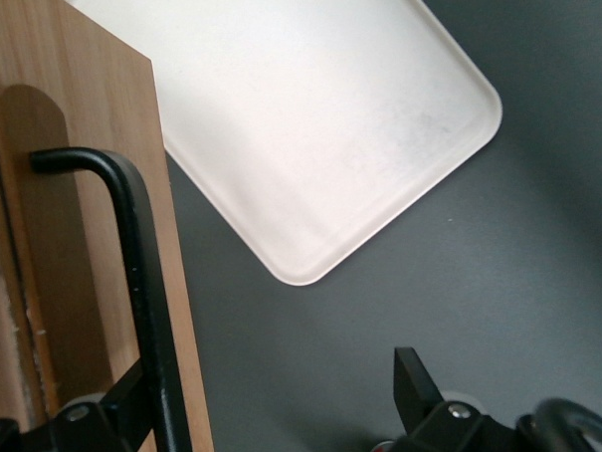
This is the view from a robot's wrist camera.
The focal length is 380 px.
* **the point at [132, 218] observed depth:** 12.2 centimeters
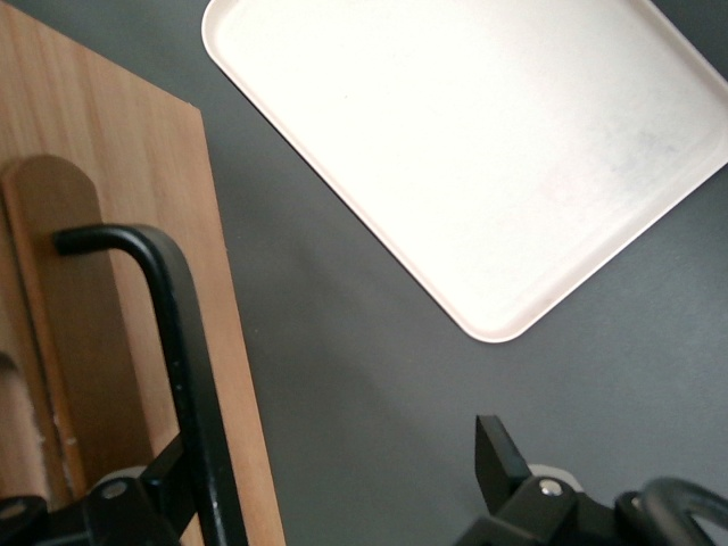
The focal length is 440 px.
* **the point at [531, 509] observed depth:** 9.0 centimeters
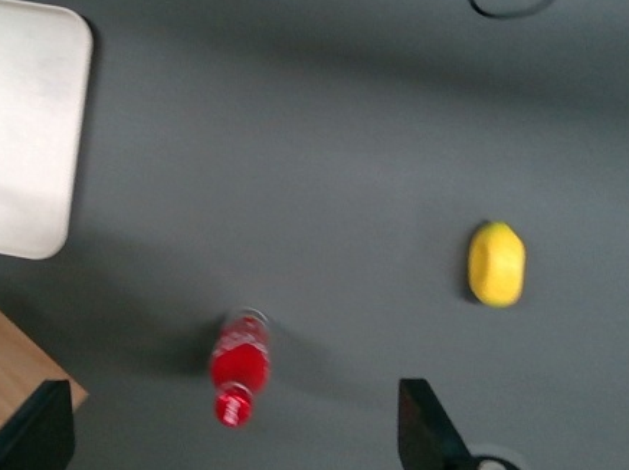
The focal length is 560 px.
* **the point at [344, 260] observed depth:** 61.0 centimeters
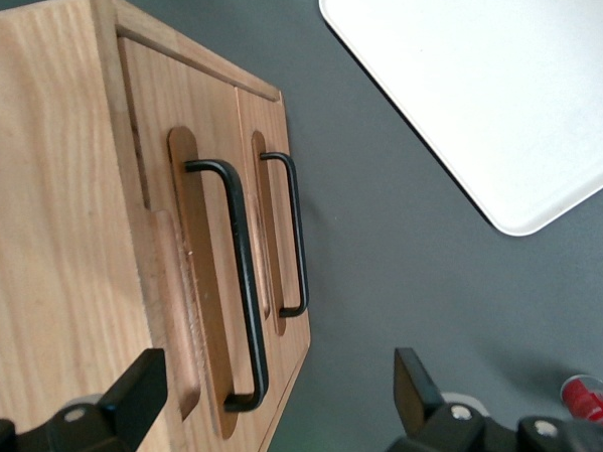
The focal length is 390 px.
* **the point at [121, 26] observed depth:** 19.4 centimeters
